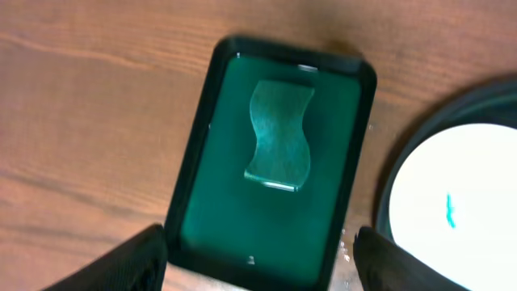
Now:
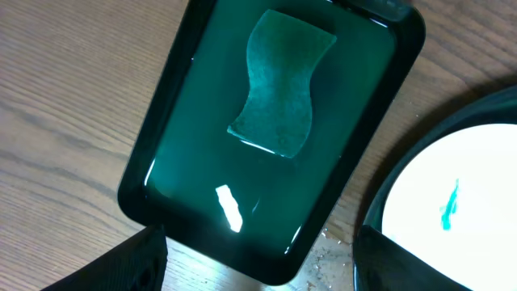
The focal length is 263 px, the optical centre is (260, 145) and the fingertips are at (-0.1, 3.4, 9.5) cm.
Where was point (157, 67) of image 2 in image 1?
[183, 138]
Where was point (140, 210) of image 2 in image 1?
[179, 258]
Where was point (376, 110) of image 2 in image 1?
[359, 136]
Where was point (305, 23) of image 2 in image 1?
[289, 85]
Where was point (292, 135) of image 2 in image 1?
[296, 168]
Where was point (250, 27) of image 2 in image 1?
[248, 96]
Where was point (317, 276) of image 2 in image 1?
out of view
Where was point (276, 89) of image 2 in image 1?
[277, 135]
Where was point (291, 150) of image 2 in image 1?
[298, 180]
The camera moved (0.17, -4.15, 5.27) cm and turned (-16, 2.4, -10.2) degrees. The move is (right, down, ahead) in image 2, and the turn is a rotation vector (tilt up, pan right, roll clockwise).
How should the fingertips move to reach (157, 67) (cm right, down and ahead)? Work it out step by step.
In image 1: (183, 138)
Lens distortion: small
Corrected for the turn = (183, 138) rotated by (16, -2.4, 10.2) degrees = (176, 46)
Disparity in y = 46 - 67 = -21 px
Pixels from centre = 46 - 145 = -99 px
Depth = (focal length × move down - pixels from centre × move ahead) / disparity = (263 × (-4.15) - (-99) × 5.27) / (-21) = (-1091.45 - (-521.73)) / (-21) = -569.72 / (-21) = 27.1 cm
Right of the camera = (x - centre x) × depth / focal length = (157 - 260) × 27.1 / 263 = -10.6 cm
Down from the camera = (y - centre y) × depth / focal length = (67 - 145) × 27.1 / 263 = -8.0 cm
From the fingertips = (right, down, depth) - fingertips = (-10.6, -8.0, 27.1) - (-0.1, 3.4, 9.5) = (-10.5, -11.4, 17.6) cm
Between the fingers? no
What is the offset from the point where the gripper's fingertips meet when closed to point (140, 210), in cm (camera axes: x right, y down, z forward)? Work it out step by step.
In image 1: (179, 258)
Lens distortion: small
Corrected for the turn = (179, 258) rotated by (16, -2.4, 10.2) degrees = (161, 164)
Disparity in y = 164 - 210 = -46 px
Pixels from centre = 164 - 145 = 19 px
Depth = (focal length × move down - pixels from centre × move ahead) / disparity = (263 × (-4.15) - 19 × 5.27) / (-46) = (-1091.45 - 100.13) / (-46) = -1191.58 / (-46) = 25.9 cm
Right of the camera = (x - centre x) × depth / focal length = (140 - 260) × 25.9 / 263 = -11.8 cm
Down from the camera = (y - centre y) × depth / focal length = (210 - 145) × 25.9 / 263 = 6.4 cm
From the fingertips = (right, down, depth) - fingertips = (-11.8, 6.4, 25.9) - (-0.1, 3.4, 9.5) = (-11.7, 3.0, 16.4) cm
Between the fingers? no
